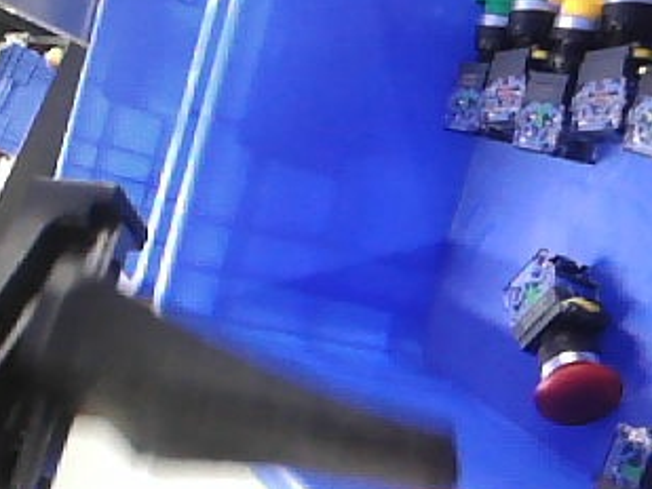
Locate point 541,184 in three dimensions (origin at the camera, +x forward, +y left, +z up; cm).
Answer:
(52.2, -11.0, 3.1)

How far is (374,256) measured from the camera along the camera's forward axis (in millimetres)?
587

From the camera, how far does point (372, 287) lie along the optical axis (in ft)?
1.932

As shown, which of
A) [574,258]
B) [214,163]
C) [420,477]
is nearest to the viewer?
[420,477]

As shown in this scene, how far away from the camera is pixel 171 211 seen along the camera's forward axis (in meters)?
0.564

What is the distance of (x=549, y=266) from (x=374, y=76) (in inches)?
6.55

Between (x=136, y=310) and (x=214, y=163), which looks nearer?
(x=136, y=310)

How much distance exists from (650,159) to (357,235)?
0.618 feet

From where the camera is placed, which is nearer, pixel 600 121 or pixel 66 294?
pixel 66 294

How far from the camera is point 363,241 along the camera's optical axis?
1.916 ft

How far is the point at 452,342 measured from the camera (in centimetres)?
56.5

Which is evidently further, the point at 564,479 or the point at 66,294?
the point at 564,479

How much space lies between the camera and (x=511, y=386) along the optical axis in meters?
0.502

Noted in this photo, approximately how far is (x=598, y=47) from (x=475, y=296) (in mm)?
151

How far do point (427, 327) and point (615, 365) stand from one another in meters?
0.174

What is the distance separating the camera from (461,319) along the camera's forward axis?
1.843ft

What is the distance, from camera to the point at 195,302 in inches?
21.96

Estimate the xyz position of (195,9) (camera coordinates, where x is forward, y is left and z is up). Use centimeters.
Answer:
(96.4, 11.6, 21.2)

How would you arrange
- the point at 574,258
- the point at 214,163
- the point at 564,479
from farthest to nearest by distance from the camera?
1. the point at 214,163
2. the point at 574,258
3. the point at 564,479

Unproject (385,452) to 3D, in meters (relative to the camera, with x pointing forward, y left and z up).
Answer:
(0.177, -0.010, -0.036)

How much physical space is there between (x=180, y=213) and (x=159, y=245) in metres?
0.026

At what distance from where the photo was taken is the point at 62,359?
0.187 meters

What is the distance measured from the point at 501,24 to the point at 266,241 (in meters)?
0.170
